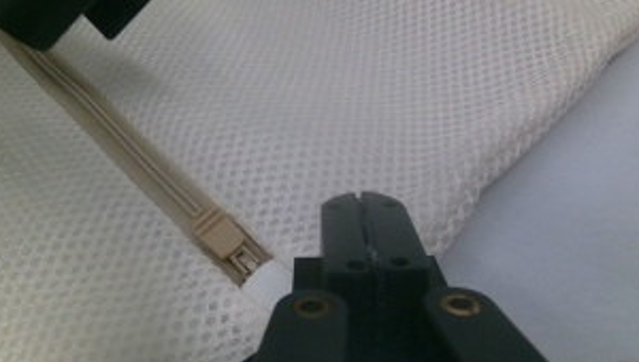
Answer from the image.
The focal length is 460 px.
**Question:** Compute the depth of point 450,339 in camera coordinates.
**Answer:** Roughly 2.4 inches.

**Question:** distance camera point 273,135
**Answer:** Close to 6.5 inches.

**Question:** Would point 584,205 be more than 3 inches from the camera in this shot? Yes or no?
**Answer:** yes

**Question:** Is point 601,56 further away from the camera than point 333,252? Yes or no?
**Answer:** yes

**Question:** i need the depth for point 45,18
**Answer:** That's 4.5 inches.

